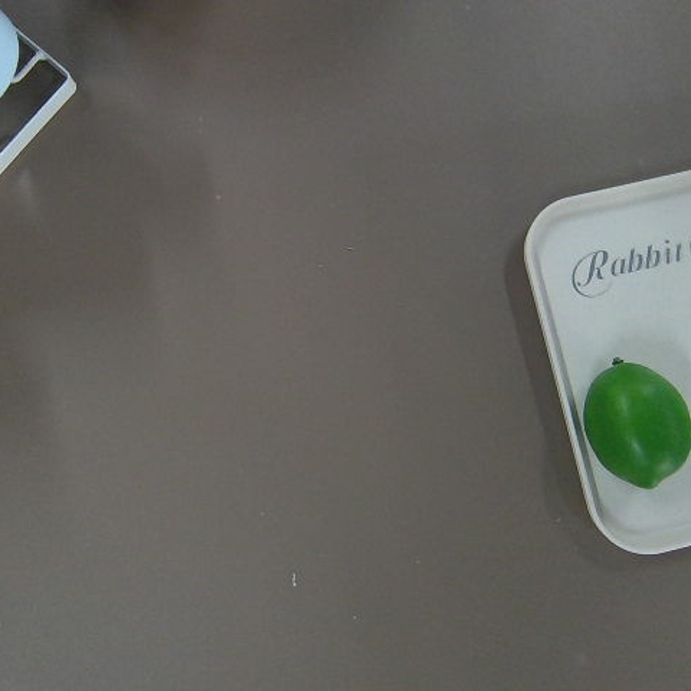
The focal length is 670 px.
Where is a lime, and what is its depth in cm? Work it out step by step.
Position in the image: (637, 425)
Edge pixels: (599, 461), (673, 386)
Span in the image = √((673 − 599)² + (461 − 386)²) = 105 px
Real span ≈ 5.8 cm
Distance from the camera = focal length × real span / span in the image = 670 × 5.8 / 105 = 37.0 cm
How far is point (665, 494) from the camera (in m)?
0.411
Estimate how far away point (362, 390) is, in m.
0.417
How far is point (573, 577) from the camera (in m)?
0.408
